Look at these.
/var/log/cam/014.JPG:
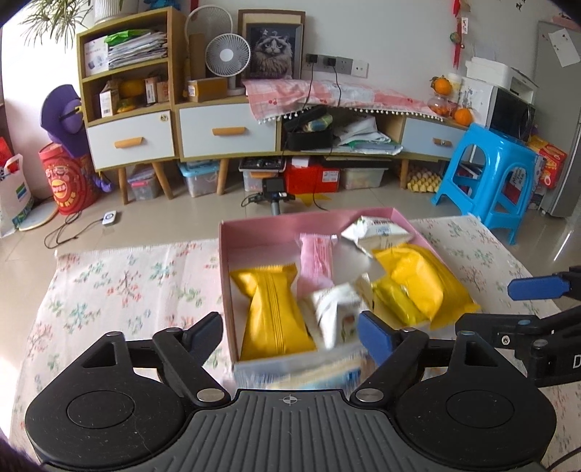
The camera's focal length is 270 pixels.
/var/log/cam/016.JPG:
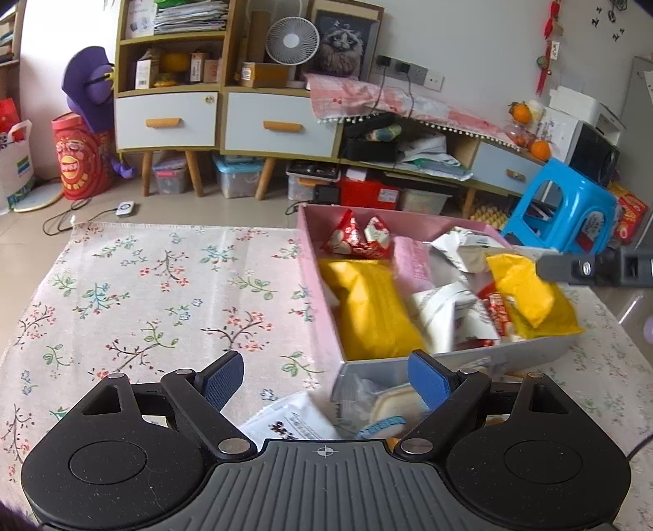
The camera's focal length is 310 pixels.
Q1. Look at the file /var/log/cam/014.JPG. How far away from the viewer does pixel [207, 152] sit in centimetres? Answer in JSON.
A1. {"value_cm": 96}

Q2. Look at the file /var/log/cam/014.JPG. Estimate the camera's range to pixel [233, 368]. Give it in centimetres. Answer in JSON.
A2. {"value_cm": 19}

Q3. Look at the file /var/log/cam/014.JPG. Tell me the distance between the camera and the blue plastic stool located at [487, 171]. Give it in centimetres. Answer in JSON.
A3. {"value_cm": 84}

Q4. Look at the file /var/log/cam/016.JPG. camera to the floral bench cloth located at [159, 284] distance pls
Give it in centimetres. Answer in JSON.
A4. {"value_cm": 26}

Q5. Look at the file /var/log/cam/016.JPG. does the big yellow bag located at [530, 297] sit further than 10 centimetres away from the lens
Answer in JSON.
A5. {"value": true}

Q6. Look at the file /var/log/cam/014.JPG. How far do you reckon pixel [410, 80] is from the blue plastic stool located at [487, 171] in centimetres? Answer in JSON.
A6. {"value_cm": 65}

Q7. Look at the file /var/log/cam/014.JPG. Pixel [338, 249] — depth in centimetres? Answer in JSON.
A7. {"value_cm": 37}

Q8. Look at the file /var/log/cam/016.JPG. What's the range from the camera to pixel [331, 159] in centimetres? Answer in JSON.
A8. {"value_cm": 102}

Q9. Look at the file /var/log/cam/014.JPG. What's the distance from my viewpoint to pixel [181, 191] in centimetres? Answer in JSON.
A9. {"value_cm": 111}

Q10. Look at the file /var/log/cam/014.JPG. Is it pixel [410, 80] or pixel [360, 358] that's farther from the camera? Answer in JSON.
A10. {"value": "pixel [410, 80]"}

